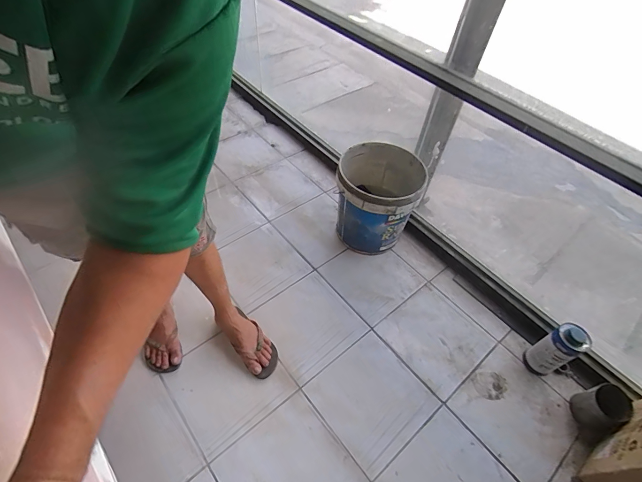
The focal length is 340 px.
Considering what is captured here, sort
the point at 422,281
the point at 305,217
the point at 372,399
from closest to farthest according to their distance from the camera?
the point at 372,399
the point at 422,281
the point at 305,217

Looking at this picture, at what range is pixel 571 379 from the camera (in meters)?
1.06

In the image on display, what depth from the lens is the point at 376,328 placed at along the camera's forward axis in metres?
1.16

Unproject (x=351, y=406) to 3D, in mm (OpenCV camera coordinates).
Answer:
(93, 496, 1023)

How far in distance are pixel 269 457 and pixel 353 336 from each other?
0.43 meters

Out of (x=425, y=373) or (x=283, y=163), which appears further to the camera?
(x=283, y=163)

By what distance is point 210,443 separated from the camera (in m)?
0.92

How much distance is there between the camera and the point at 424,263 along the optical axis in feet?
4.49

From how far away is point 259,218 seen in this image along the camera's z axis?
1456 mm

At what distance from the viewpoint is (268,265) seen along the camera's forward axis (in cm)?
131.2

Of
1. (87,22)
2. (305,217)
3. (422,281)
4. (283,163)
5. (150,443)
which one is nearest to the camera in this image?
(87,22)

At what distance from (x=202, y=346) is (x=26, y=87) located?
100.8cm

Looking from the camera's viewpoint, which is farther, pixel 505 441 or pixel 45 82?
pixel 505 441

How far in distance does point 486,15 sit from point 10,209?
120.7cm

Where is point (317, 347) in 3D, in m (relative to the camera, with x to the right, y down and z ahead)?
(-0.011, 0.352, 1.126)

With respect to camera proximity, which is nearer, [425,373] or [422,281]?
[425,373]

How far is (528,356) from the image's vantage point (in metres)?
1.08

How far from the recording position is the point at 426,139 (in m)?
1.25

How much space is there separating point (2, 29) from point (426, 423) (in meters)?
1.13

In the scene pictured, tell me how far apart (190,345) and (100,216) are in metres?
0.88

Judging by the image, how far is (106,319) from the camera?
0.30 m

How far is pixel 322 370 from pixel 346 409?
136 mm

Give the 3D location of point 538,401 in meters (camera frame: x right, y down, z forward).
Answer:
(0.655, 0.483, 1.028)
